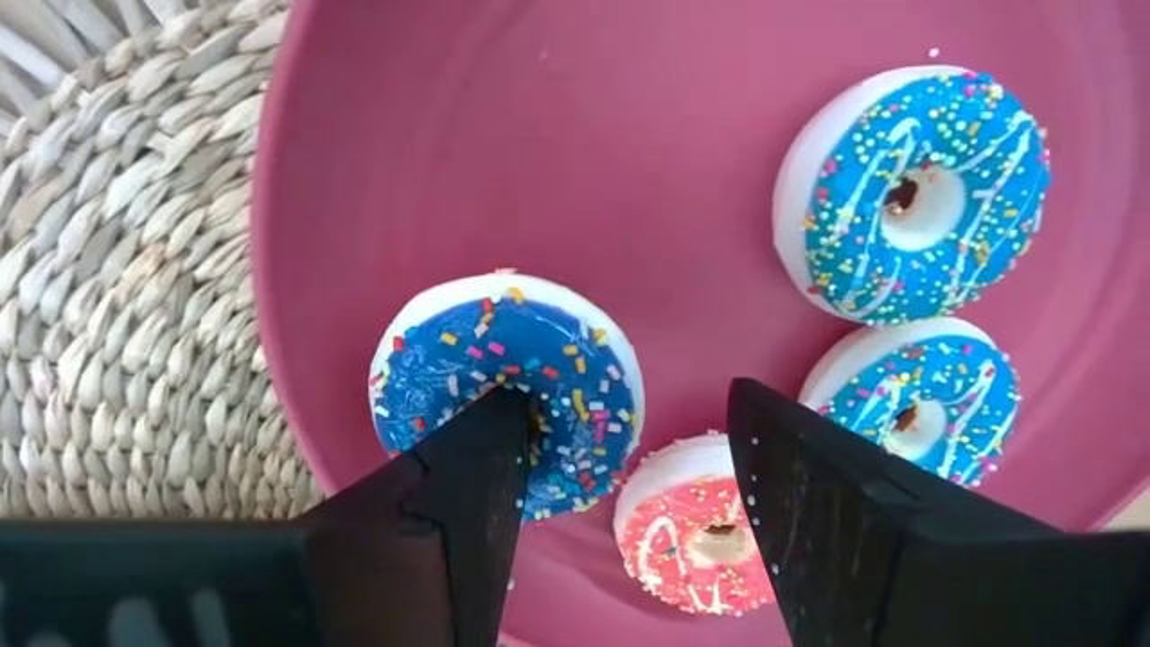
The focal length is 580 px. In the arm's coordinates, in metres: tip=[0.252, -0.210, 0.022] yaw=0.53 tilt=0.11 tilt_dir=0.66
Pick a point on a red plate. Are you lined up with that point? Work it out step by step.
Red plate: pixel (593, 198)
Where the gripper would land: (628, 420)
Error right in the picture ~ -0.004 m
Error up in the picture ~ 0.038 m
Picture right, in the arm's axes = (cos(yaw), sin(yaw)) = (cos(0.53), sin(0.53)) = (0.863, 0.506)
Picture up, in the arm's axes = (-sin(yaw), cos(yaw)) = (-0.506, 0.863)
Move = error right * picture right + error up * picture up = -0.004 * (0.863, 0.506) + 0.038 * (-0.506, 0.863) = (-0.023, 0.031) m
Target = tip + move = (0.252, -0.210) + (-0.023, 0.031) = (0.229, -0.179) m
Length of the move = sqrt((-0.023)**2 + 0.031**2) = 0.039 m
Lined up (within 0.02 m)? 0.039 >= 0.02, so no
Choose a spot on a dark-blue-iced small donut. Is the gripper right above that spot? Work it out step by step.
Dark-blue-iced small donut: pixel (579, 399)
Where the gripper would land: (628, 420)
Error right in the picture ~ -0.010 m
Error up in the picture ~ 0.009 m
Picture right, in the arm's axes = (cos(yaw), sin(yaw)) = (cos(0.53), sin(0.53)) = (0.863, 0.506)
Picture up, in the arm's axes = (-sin(yaw), cos(yaw)) = (-0.506, 0.863)
Move = error right * picture right + error up * picture up = -0.010 * (0.863, 0.506) + 0.009 * (-0.506, 0.863) = (-0.013, 0.003) m
Target = tip + move = (0.252, -0.210) + (-0.013, 0.003) = (0.239, -0.207) m
Length of the move = sqrt((-0.013)**2 + 0.003**2) = 0.013 m
Lined up (within 0.02 m)? 0.013 < 0.02, so yes
